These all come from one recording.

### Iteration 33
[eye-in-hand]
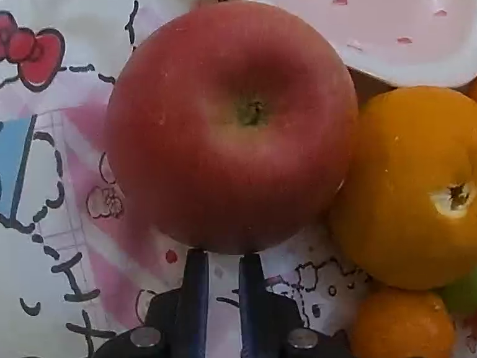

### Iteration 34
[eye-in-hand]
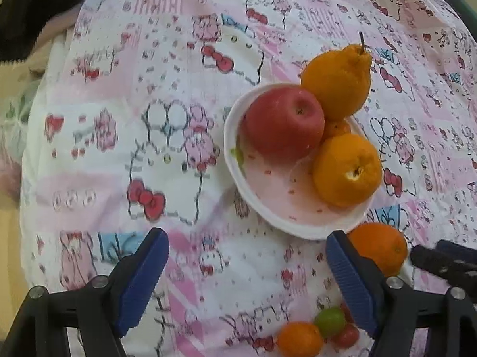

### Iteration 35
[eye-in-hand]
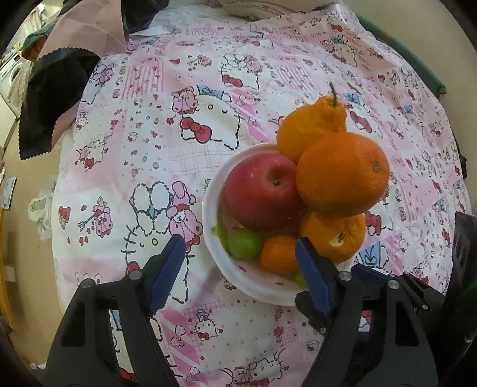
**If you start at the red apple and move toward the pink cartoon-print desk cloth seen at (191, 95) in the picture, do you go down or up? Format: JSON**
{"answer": "up"}

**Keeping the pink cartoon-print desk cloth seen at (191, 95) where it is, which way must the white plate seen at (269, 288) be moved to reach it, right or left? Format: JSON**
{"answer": "left"}

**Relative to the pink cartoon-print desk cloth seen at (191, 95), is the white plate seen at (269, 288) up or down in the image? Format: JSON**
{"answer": "down"}

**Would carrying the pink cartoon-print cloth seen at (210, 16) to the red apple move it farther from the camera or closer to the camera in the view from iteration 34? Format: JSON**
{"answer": "closer"}

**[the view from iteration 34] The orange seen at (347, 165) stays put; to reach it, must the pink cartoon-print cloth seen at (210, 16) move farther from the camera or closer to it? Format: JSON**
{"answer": "closer"}

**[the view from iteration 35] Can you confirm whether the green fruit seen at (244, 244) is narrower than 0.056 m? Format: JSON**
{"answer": true}

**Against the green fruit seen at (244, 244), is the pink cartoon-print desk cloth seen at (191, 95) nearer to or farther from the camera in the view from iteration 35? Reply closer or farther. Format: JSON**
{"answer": "farther"}

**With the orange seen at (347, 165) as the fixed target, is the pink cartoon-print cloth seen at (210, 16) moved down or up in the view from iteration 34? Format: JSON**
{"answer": "down"}

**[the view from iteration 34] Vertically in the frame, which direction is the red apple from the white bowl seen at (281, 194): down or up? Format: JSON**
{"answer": "up"}

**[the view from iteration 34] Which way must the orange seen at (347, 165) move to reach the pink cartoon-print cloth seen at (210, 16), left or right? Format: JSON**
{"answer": "left"}

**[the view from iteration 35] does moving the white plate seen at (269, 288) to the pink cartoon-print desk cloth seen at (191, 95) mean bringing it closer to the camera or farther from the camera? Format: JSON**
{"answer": "farther"}

